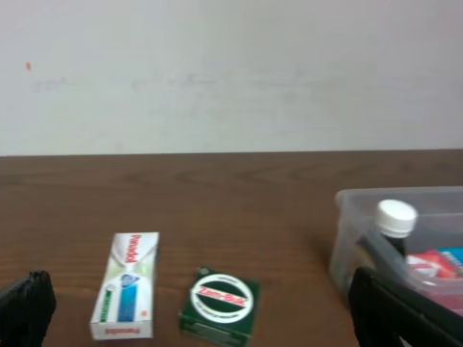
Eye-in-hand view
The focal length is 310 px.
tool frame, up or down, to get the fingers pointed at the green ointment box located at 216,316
Down

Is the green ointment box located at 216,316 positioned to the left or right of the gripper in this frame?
Right

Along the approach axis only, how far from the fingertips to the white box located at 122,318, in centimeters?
Roughly 10.9 cm

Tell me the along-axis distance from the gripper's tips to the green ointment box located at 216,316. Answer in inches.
Roughly 4.6 in

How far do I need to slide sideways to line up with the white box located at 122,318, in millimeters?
Left 59 mm

